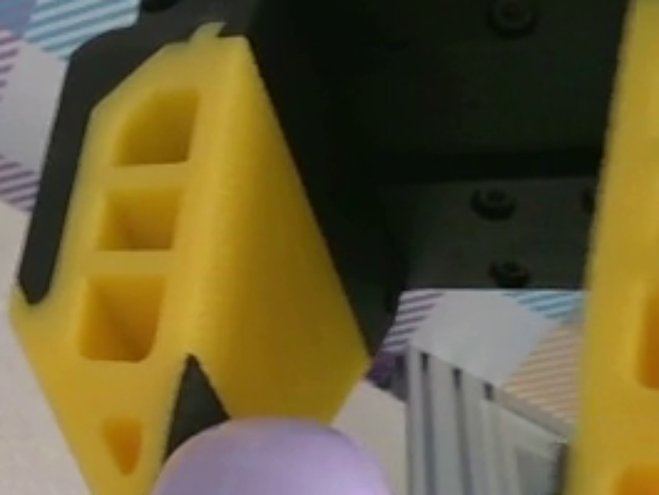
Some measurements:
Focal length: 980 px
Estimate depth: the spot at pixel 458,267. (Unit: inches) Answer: 6.3
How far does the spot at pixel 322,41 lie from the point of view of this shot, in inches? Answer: 5.5
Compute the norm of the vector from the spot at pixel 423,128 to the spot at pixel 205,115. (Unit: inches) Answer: 1.7
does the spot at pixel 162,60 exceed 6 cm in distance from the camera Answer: yes
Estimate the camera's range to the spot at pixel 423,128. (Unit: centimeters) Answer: 14.7
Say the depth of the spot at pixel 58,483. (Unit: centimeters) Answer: 47.7
